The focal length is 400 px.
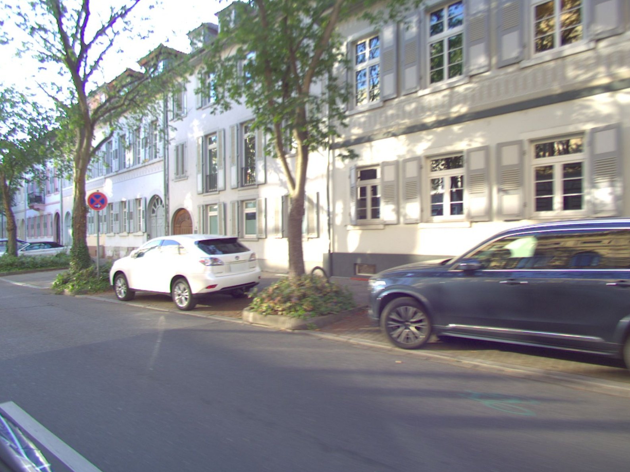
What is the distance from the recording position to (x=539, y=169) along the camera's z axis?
8.79m

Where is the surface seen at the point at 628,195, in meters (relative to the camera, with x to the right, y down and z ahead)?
(6.05, -0.77, 7.51)

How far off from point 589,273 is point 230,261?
689cm

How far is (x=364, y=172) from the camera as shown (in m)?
12.2

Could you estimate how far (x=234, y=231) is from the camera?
54.6 ft

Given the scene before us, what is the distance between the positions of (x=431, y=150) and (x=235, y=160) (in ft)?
29.1

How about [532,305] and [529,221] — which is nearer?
[532,305]

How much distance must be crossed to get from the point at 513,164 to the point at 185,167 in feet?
50.1

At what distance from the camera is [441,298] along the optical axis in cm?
530

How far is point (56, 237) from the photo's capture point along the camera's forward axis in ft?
120

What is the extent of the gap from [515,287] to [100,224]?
29.0m

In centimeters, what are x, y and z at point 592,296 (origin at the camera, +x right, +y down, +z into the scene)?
(301, 64, 423)

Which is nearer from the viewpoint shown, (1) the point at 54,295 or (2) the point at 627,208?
(2) the point at 627,208

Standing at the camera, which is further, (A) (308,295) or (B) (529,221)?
(B) (529,221)

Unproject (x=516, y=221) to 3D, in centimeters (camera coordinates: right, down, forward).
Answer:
(457, -31, 887)

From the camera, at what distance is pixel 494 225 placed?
367 inches

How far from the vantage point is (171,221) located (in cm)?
2062

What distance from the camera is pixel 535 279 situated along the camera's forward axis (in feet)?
15.4

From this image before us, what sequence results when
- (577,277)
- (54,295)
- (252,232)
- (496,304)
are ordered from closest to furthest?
(577,277), (496,304), (54,295), (252,232)

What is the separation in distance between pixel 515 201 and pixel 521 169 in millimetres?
703

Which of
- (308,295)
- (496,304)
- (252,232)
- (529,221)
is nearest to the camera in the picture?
(496,304)

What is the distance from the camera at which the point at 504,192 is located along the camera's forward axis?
9.05m

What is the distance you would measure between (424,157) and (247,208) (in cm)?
833
